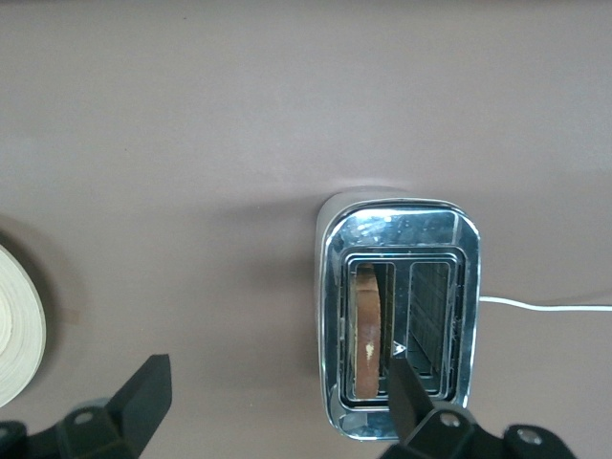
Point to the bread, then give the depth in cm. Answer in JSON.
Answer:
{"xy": [365, 330], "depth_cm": 31.8}

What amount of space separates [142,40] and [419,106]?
0.380 meters

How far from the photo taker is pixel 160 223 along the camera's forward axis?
0.525 metres

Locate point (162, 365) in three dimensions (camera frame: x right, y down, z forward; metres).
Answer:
(-0.056, 0.052, 0.141)

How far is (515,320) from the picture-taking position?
556 mm

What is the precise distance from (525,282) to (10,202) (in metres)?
0.754

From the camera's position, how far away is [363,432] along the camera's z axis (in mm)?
377

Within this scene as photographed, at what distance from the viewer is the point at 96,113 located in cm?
49.9

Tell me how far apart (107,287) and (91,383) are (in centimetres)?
16.0

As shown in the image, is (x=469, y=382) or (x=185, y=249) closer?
(x=469, y=382)

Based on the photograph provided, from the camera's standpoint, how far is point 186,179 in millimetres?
515

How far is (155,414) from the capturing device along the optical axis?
135 mm

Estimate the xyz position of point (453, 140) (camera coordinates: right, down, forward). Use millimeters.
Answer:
(201, -126, 511)

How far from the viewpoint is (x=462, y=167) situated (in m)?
0.517

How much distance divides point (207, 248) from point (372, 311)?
0.295 meters

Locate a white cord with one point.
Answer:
(547, 308)

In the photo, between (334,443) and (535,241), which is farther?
(334,443)

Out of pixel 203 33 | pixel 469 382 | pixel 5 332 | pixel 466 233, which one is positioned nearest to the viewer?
pixel 466 233

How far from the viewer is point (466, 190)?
52.3 cm
